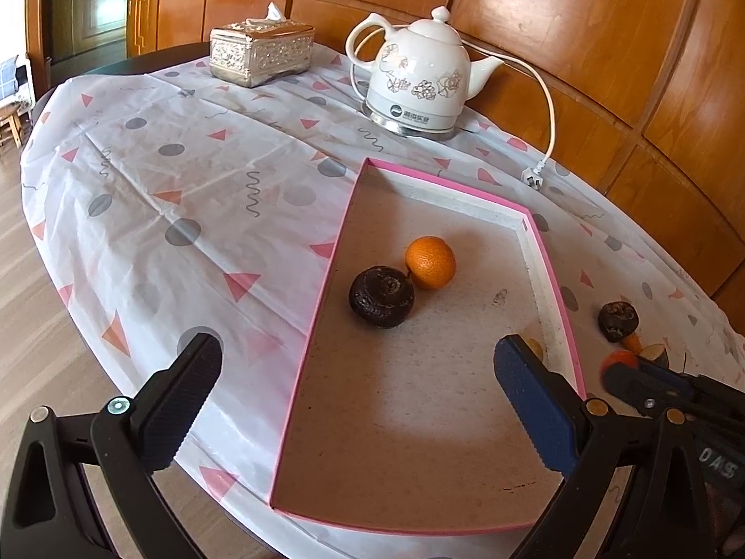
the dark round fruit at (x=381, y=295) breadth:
4.1 centimetres
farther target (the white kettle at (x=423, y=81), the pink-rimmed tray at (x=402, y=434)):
The white kettle
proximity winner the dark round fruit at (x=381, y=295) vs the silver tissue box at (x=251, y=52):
The dark round fruit
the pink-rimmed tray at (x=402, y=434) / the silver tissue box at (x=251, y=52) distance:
53.0 centimetres
